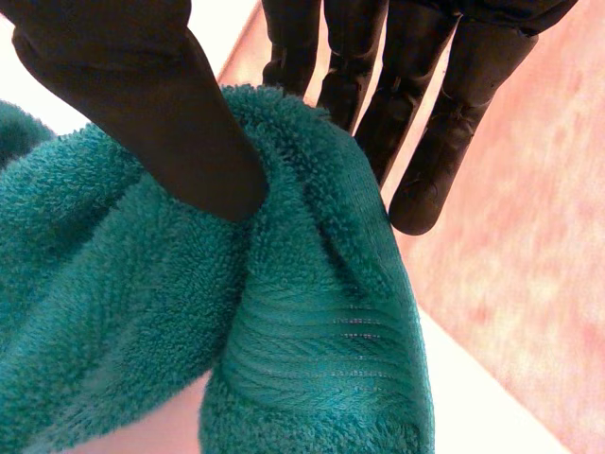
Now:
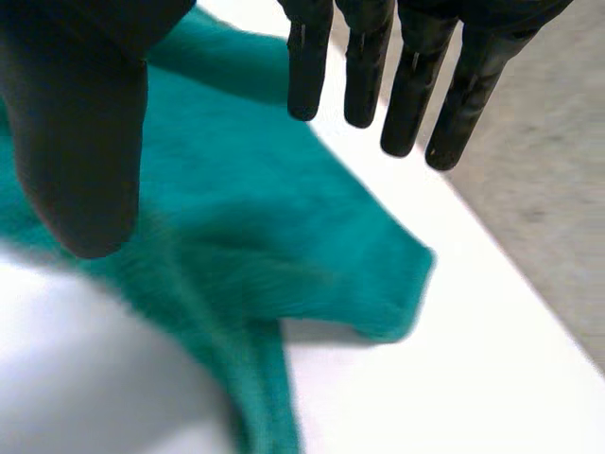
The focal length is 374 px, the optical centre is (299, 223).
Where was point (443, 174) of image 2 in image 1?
hidden
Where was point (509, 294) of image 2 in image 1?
[481, 377]
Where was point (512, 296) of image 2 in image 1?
[485, 378]
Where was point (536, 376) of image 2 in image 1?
out of view
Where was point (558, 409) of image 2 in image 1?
out of view
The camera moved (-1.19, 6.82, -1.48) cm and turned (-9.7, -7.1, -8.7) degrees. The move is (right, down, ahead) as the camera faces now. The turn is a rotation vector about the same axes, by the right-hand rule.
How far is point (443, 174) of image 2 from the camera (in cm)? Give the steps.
In image 1: hidden, so can't triangulate
Depth ≈ 68.0 cm
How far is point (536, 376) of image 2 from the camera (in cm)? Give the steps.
In image 1: out of view, so can't triangulate
Depth ≈ 45.8 cm
